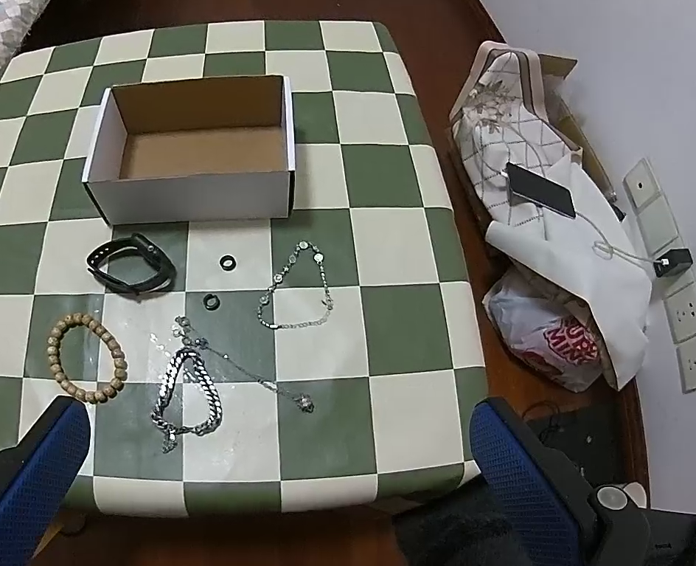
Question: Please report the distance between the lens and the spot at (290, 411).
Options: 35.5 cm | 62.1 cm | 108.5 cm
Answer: 35.5 cm

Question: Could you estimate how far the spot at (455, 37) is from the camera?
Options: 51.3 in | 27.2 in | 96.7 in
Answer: 51.3 in

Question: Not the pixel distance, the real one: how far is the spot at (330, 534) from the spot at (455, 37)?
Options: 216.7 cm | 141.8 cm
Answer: 141.8 cm

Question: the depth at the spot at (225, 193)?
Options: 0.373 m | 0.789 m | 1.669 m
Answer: 0.373 m

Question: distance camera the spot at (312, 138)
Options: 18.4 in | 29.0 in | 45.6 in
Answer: 18.4 in

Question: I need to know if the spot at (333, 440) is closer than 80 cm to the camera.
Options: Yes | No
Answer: Yes

